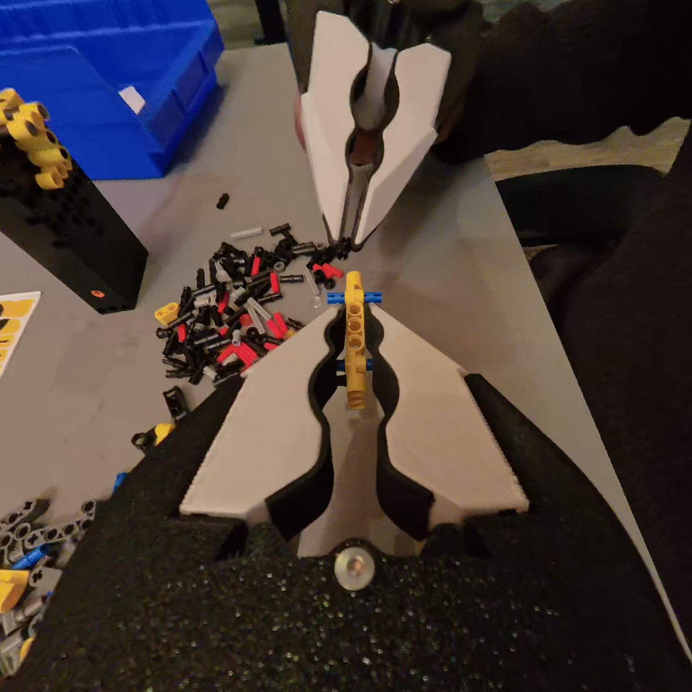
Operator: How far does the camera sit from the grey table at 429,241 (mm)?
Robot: 249
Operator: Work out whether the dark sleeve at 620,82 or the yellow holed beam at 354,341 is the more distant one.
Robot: dark sleeve
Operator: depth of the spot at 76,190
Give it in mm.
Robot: 210
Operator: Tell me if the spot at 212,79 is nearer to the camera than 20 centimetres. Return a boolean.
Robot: False
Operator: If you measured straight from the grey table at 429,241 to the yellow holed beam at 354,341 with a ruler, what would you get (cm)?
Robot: 14.4
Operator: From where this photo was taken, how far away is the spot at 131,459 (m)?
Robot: 0.194
